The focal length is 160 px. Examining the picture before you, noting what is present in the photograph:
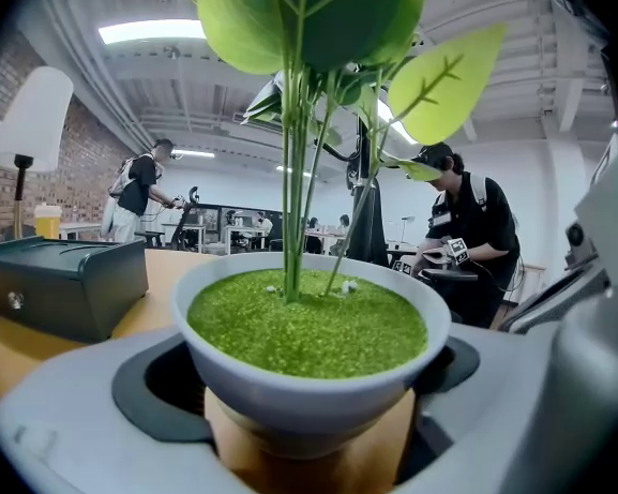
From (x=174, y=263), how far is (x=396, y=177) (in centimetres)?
365.6

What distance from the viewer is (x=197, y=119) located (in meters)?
2.010

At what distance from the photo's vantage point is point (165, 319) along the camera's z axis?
139 mm

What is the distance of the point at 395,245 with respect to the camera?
8.677ft

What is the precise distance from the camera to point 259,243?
333.2cm

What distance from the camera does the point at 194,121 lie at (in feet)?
6.723

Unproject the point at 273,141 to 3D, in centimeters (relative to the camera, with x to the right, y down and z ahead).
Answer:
(-72.1, -215.9, 291.8)

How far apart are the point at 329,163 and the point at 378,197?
398.0 cm

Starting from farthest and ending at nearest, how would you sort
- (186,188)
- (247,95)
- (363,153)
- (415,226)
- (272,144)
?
1. (186,188)
2. (272,144)
3. (415,226)
4. (247,95)
5. (363,153)

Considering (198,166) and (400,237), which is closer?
(400,237)

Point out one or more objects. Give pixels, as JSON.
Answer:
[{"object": "white pot", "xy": [303, 398]}]

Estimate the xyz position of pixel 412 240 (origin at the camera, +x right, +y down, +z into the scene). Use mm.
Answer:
(1840, -104, 2596)

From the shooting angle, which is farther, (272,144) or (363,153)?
(272,144)

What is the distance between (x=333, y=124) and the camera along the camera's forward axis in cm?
257.4

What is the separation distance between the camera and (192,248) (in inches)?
132.88

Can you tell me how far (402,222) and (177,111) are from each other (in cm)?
469.4

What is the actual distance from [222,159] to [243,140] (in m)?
1.608

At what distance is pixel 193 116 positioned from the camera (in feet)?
6.945
